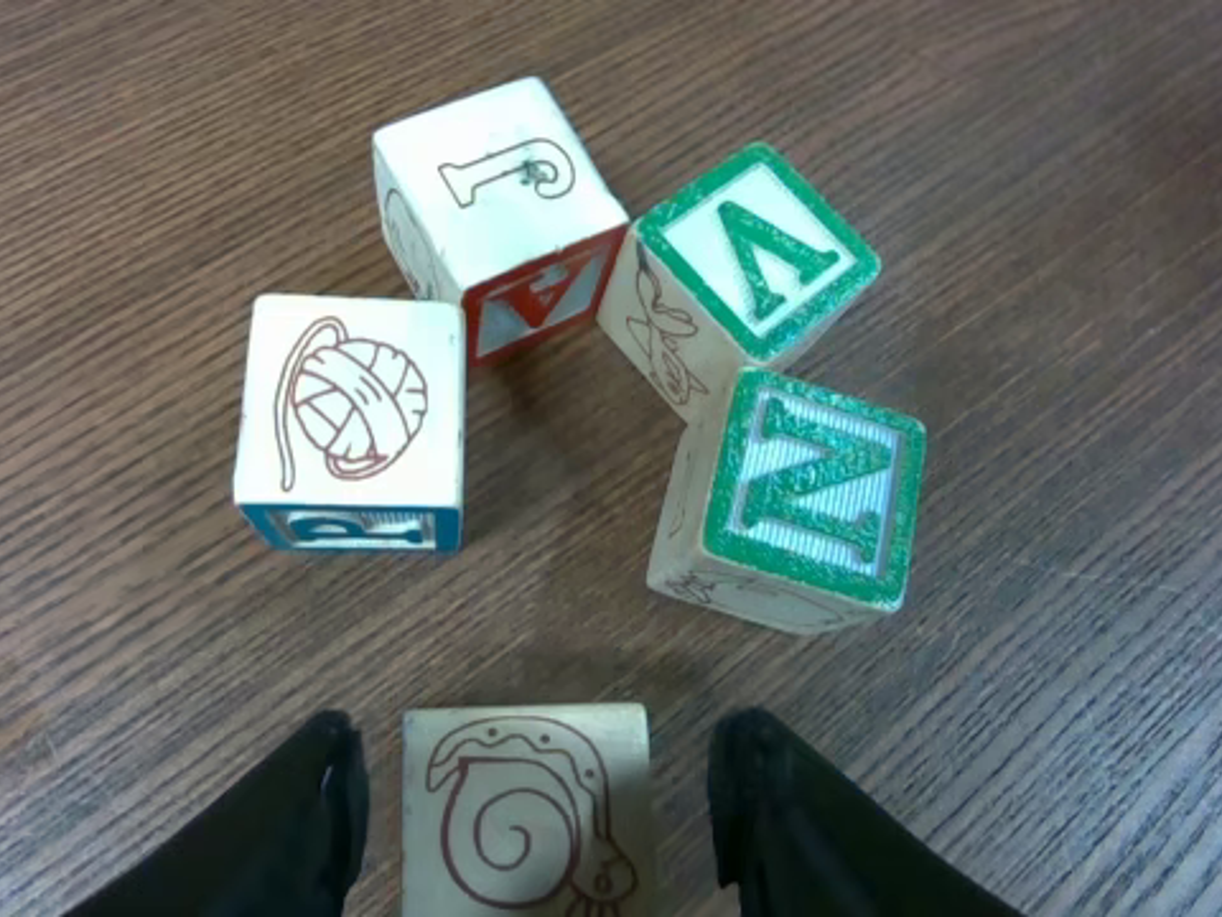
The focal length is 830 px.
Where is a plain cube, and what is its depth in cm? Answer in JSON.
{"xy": [525, 775], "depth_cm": 9.8}
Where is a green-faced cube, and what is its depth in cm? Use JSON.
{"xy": [790, 505], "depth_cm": 11.3}
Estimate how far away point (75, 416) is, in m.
0.135
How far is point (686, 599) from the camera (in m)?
0.137
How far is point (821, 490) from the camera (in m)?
0.114
